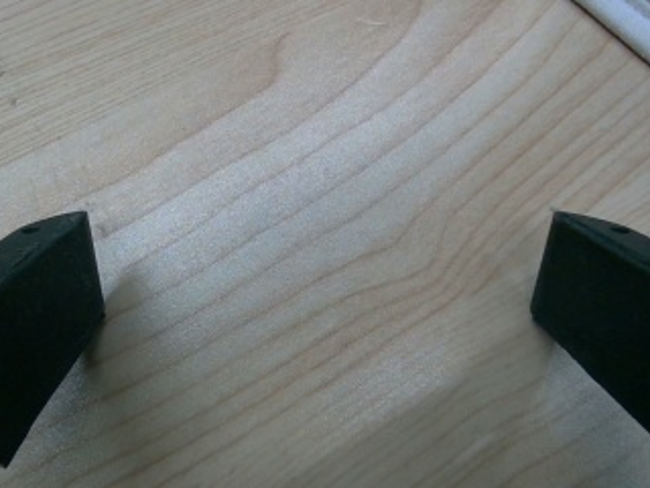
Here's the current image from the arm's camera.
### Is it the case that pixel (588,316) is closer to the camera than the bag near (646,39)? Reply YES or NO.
YES

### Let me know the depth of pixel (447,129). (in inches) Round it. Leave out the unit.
5

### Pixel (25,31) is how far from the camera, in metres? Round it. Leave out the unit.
0.12

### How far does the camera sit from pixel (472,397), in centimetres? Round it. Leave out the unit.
9

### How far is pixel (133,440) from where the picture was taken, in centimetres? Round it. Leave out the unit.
8

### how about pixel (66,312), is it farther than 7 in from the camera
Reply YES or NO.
NO

